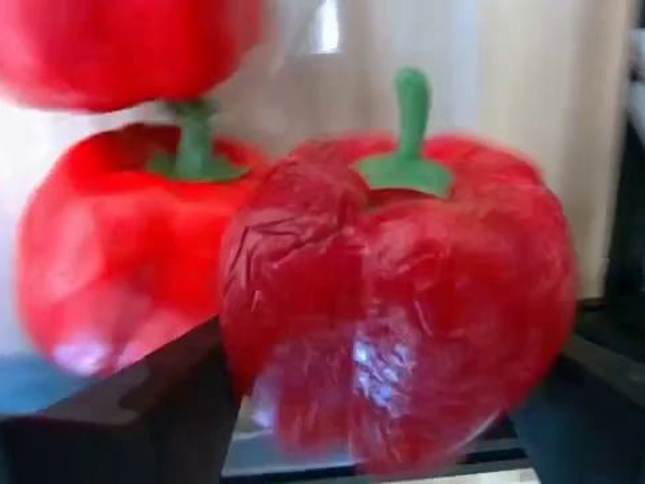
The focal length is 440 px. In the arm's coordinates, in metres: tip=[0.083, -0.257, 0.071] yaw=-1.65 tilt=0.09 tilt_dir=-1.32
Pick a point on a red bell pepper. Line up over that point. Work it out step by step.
Red bell pepper: pixel (131, 209)
Where the gripper would land: (370, 322)
Error right in the image ≈ -0.060 m
Error up in the image ≈ 0.026 m
Image right, in the arm's axes = (cos(yaw), sin(yaw)) = (cos(-1.65), sin(-1.65)) = (-0.079, -0.997)
Image up, in the arm's axes = (-sin(yaw), cos(yaw)) = (0.997, -0.079)
Move = error right × image right + error up × image up = -0.060 × (-0.079, -0.997) + 0.026 × (0.997, -0.079) = (0.031, 0.058) m
New position = tip + move = (0.083, -0.257) + (0.031, 0.058) = (0.114, -0.199) m
Length of the move = √(0.031² + 0.058²) = 0.066 m
Lined up to begin with (within 0.02 m)? 0.066 ≥ 0.02, so no
